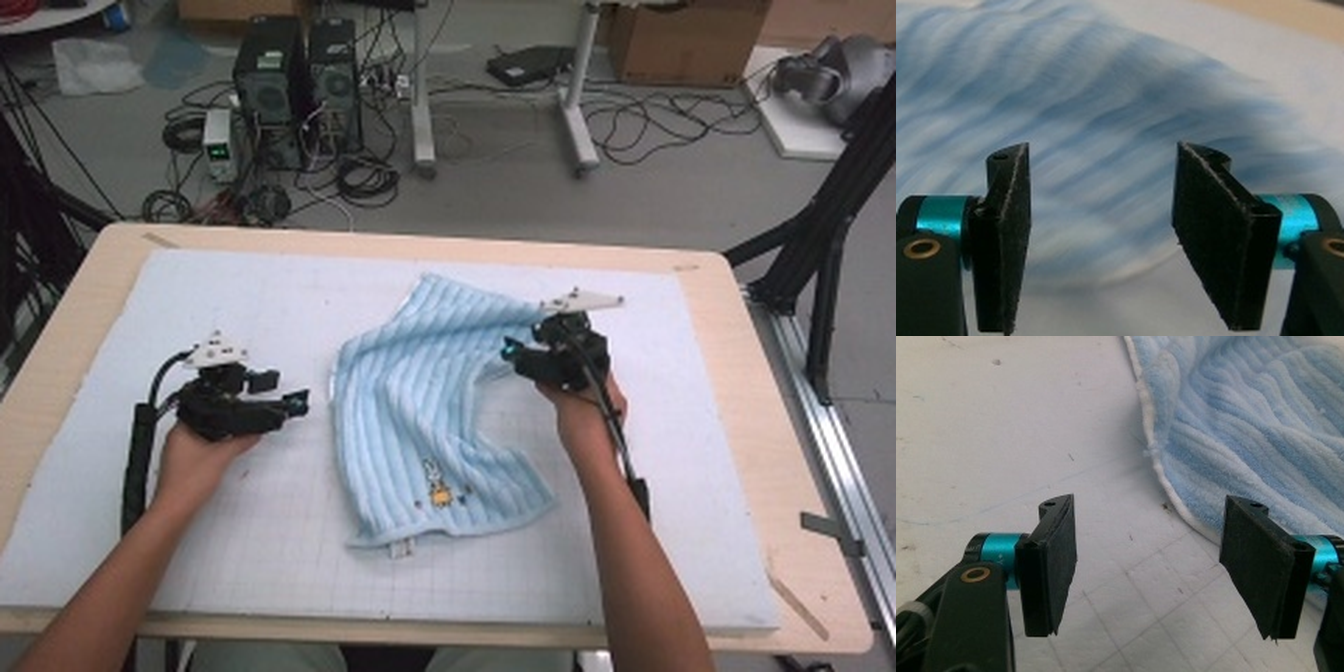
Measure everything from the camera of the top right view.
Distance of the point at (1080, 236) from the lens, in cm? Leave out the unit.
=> 16.6
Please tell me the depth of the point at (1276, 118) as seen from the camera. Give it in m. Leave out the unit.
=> 0.215
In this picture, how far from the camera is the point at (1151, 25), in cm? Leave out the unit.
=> 25.0
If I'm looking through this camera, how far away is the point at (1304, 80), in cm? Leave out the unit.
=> 23.3
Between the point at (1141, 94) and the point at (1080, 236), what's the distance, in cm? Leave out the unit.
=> 8.6
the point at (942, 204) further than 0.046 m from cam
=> Yep.
